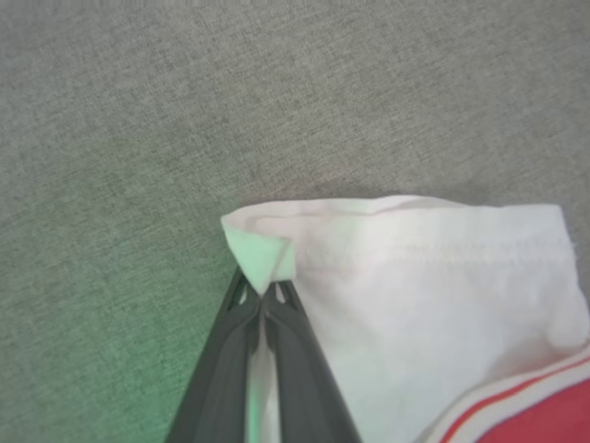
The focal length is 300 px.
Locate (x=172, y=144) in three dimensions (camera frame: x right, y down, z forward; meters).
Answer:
(-0.039, -0.025, 0.094)

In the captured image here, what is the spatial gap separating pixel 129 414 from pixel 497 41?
0.187 m

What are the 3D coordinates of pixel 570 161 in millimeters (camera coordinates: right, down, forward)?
(108, -24, 125)

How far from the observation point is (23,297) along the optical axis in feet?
0.273

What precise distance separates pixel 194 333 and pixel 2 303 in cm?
6.0

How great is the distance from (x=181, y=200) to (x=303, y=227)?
0.134 feet

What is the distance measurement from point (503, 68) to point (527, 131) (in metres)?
0.026

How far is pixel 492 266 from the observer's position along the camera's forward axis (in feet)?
0.361

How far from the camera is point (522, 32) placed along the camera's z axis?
12.3cm

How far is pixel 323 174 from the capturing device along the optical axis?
103 millimetres

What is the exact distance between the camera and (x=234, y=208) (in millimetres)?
97

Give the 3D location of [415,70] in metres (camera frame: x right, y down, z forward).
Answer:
(0.043, -0.054, 0.112)

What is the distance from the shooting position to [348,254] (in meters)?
0.105

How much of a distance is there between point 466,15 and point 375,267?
10.1 cm

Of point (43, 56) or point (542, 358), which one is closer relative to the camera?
point (43, 56)

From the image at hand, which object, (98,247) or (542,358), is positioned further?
(542,358)

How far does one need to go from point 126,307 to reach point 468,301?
0.116 m

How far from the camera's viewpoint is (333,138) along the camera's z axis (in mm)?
105

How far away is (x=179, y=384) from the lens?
9.2 centimetres

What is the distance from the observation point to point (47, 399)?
8.4 cm
